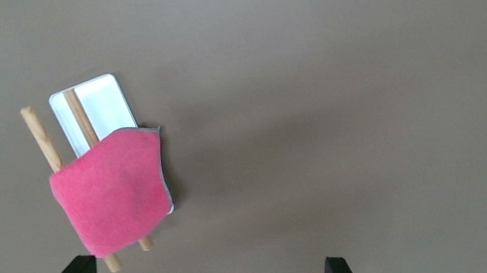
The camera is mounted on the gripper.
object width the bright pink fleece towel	5.2 inches
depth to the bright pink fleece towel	19.3 inches
